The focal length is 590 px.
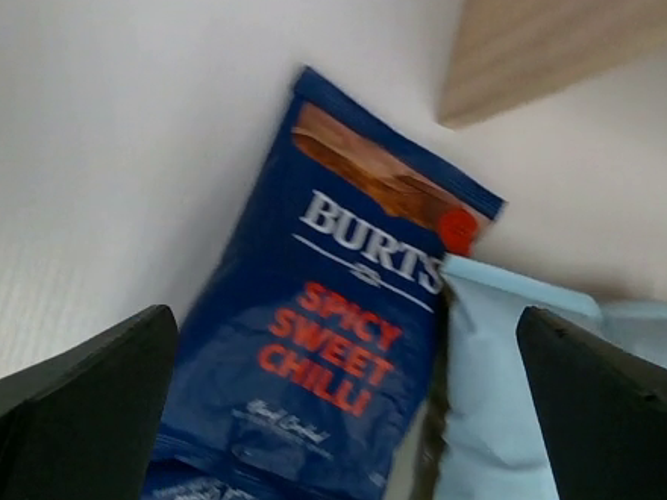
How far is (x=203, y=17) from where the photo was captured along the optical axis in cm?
29.9

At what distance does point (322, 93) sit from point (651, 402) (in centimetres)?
24.9

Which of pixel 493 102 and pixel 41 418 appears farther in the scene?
pixel 493 102

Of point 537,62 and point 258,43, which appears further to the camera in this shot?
point 258,43

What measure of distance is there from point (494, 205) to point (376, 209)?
0.081m

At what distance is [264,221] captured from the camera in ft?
0.905

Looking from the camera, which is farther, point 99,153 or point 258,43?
point 258,43

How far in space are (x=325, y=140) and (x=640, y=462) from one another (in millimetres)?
232

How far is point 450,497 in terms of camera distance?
0.936 feet

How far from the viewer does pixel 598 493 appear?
103 mm

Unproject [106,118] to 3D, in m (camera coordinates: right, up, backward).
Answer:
(-0.108, 0.062, -0.285)

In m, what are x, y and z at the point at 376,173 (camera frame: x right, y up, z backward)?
(0.022, 0.039, -0.302)

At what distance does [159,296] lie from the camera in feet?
0.953

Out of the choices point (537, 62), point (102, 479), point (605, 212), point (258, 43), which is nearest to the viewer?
point (102, 479)

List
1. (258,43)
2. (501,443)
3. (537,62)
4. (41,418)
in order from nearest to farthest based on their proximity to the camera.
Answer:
(41,418) → (537,62) → (501,443) → (258,43)

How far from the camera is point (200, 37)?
0.980 feet

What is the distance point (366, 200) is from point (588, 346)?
19.0cm

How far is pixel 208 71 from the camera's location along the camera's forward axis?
0.300m

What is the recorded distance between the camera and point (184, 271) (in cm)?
29.4

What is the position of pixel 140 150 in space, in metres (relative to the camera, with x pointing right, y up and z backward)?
(-0.093, 0.048, -0.289)

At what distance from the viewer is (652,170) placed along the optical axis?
39.0 centimetres

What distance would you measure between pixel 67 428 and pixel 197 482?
0.195 meters

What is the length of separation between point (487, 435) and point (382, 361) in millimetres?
61
